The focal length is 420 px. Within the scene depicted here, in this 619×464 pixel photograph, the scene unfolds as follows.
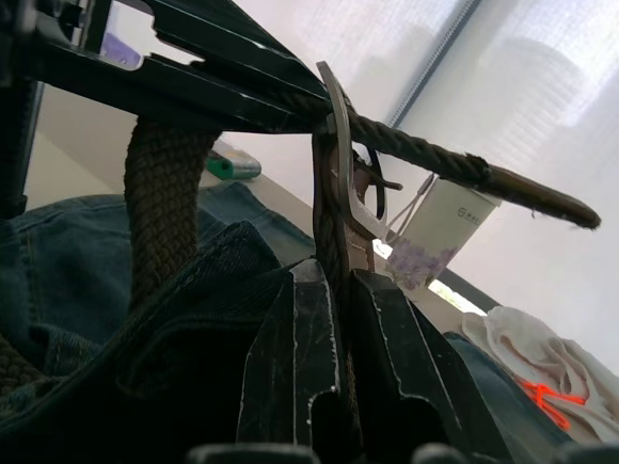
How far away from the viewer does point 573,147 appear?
0.768 m

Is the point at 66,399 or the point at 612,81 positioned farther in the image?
the point at 612,81

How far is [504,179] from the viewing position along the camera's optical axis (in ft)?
0.326

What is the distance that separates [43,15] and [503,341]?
60.5 cm

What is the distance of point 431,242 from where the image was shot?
0.520 meters

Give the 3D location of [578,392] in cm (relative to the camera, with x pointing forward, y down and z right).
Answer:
(51.4, 19.9, 33.4)

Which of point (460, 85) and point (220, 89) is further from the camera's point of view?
point (460, 85)

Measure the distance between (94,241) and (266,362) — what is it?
0.766 ft

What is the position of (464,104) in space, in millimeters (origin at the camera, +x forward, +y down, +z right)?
(818, -253, 307)

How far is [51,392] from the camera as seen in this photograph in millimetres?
111

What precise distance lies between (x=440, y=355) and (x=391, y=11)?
0.912 m

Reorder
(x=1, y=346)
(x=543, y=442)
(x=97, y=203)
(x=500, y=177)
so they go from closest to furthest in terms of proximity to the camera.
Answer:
(x=500, y=177) < (x=1, y=346) < (x=97, y=203) < (x=543, y=442)

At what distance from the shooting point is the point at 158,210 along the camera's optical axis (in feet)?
0.398

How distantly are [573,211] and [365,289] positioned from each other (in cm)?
6.0

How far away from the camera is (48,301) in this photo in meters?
0.205

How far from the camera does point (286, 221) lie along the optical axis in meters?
0.515

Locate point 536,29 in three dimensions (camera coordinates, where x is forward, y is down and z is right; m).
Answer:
(0.767, -0.379, 0.424)

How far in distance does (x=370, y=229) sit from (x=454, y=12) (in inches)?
33.88

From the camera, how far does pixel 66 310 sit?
207 millimetres

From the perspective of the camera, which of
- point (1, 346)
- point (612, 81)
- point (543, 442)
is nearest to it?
point (1, 346)

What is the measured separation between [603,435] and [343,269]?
0.548 meters

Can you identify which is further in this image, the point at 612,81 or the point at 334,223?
the point at 612,81

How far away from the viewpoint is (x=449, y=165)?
0.320 ft
